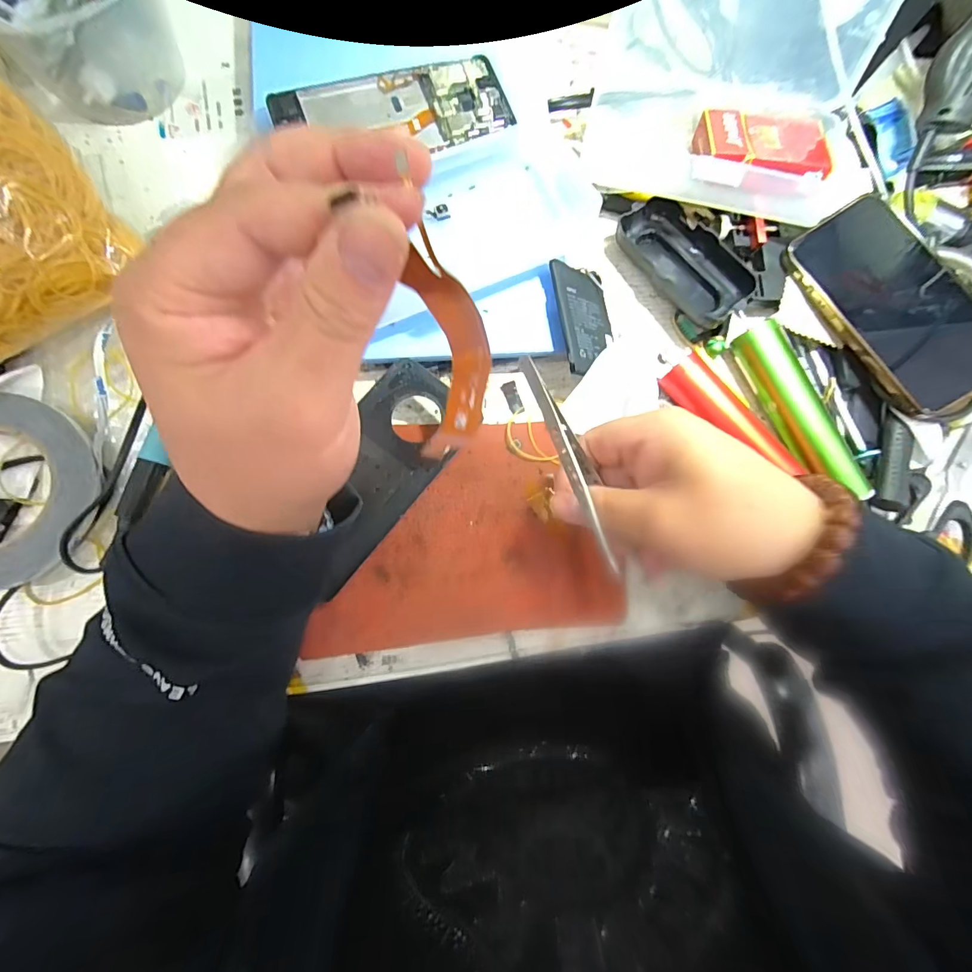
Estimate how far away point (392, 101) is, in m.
0.306
